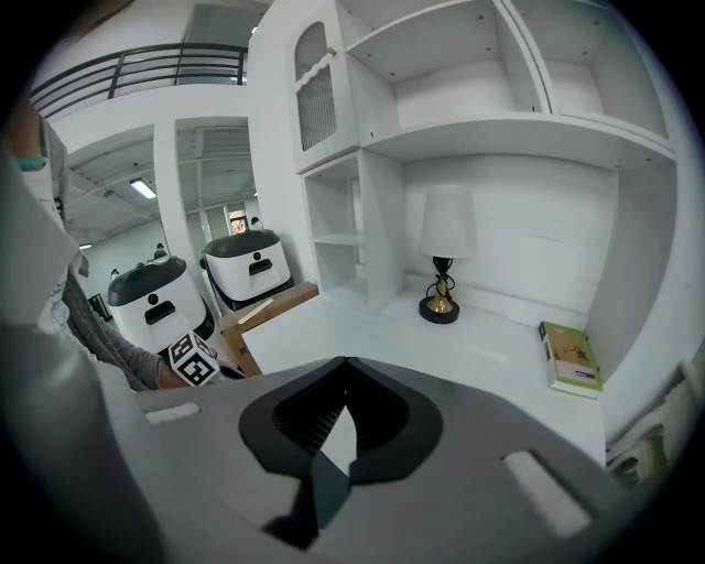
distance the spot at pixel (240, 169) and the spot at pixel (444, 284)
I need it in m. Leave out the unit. 4.729
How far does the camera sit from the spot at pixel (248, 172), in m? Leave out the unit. 3.465
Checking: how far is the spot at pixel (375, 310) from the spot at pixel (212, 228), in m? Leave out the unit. 6.359
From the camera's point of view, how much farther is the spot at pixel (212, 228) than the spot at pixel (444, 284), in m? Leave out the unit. 4.050
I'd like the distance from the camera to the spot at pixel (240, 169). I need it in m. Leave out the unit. 3.146
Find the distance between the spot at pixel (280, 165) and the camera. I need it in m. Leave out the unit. 1.052
